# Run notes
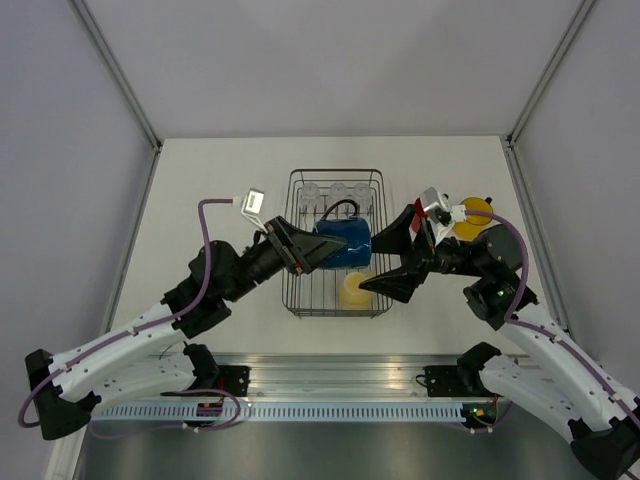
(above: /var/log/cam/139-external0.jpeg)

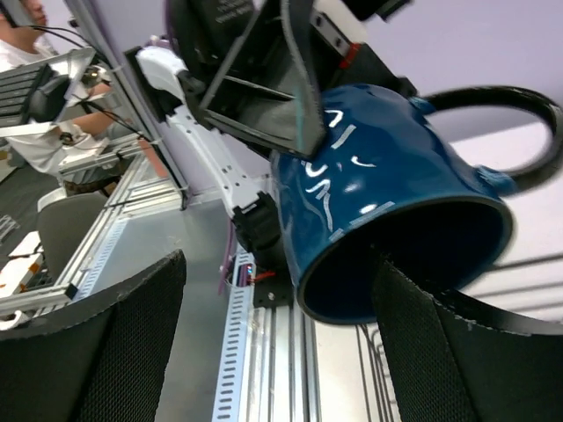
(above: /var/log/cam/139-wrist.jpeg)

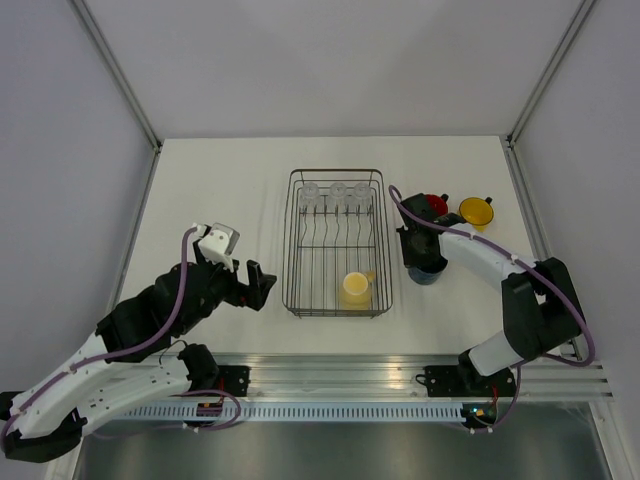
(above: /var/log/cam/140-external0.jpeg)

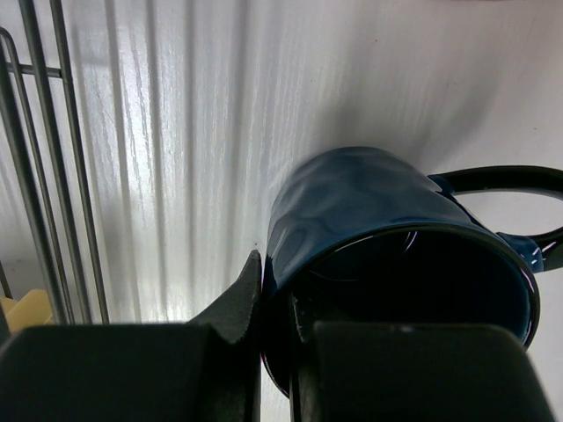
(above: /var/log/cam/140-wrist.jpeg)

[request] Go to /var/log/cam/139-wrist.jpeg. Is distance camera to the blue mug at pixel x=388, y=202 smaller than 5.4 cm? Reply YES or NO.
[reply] NO
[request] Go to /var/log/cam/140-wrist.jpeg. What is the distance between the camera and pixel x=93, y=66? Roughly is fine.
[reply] 15 cm
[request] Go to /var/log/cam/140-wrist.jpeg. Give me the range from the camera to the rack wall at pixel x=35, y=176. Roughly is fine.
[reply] 17 cm
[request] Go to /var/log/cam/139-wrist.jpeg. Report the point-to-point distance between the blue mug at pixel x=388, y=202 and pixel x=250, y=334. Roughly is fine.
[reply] 49 cm
